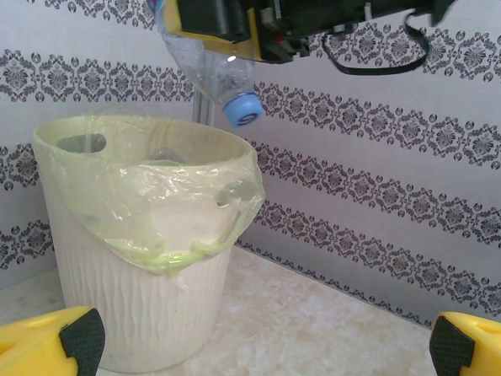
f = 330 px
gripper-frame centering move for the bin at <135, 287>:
left by 0.146 m, down by 0.172 m
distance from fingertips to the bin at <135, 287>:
0.316 m
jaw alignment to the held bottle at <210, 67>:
left by 0.049 m, up by 0.054 m
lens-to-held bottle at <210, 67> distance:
0.286 m
